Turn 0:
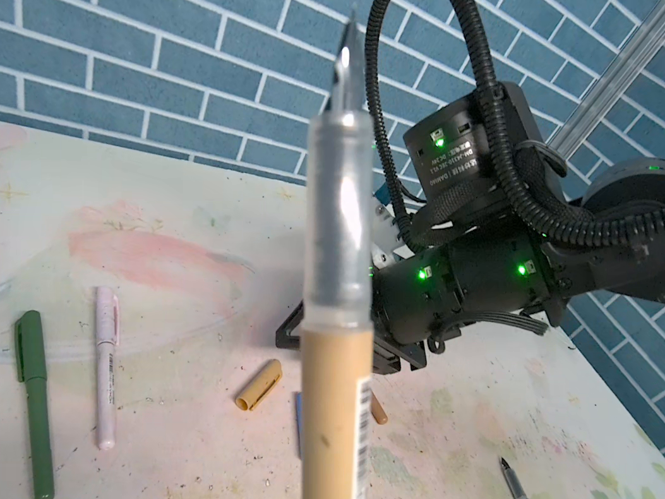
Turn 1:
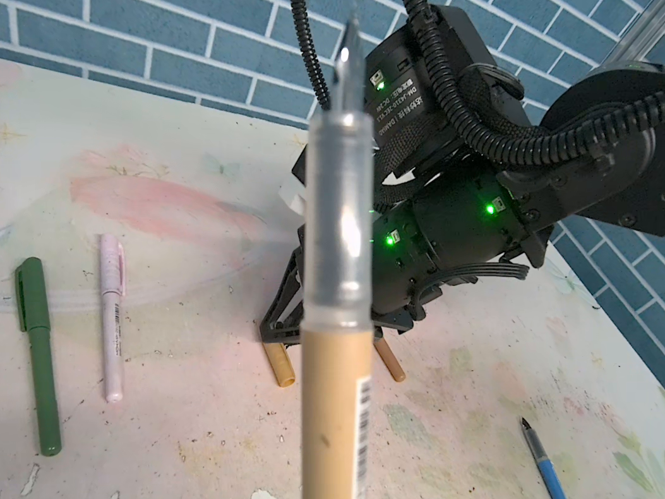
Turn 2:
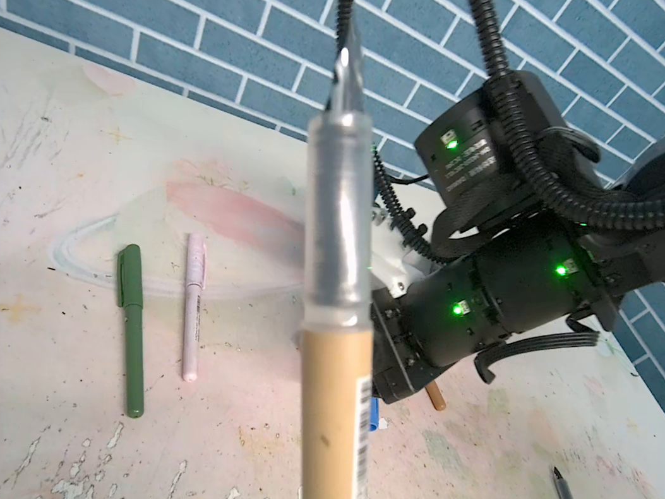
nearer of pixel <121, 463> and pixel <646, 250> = Pixel <646, 250>
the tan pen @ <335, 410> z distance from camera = 61 mm
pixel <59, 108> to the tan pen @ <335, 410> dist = 480 mm
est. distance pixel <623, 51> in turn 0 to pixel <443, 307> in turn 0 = 733 mm
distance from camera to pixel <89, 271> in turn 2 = 327 mm
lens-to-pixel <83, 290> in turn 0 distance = 365 mm
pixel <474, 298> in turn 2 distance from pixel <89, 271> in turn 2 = 282 mm
